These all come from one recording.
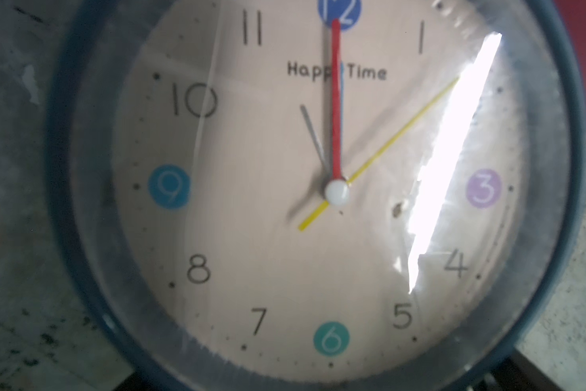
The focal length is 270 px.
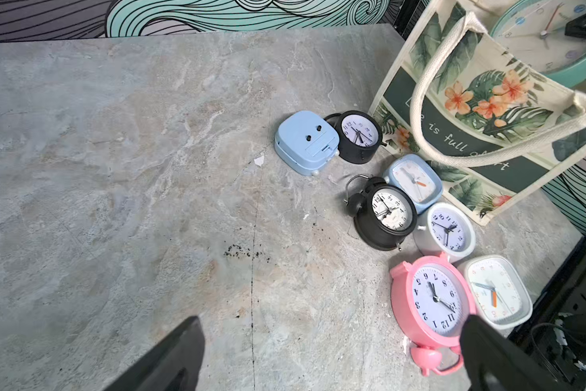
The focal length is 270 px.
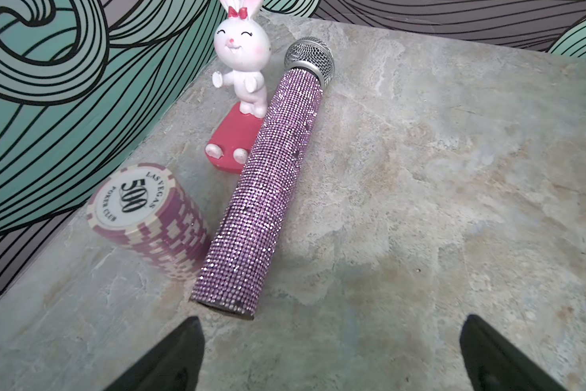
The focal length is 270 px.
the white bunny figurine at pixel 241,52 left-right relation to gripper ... left
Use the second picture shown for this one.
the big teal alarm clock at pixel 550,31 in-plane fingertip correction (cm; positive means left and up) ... -27.1, 8.4
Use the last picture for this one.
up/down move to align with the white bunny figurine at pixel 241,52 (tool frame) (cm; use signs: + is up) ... 7.1
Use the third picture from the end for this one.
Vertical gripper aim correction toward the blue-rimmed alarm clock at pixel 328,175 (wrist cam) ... up
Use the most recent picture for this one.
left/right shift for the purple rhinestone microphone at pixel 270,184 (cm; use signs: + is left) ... 4.2
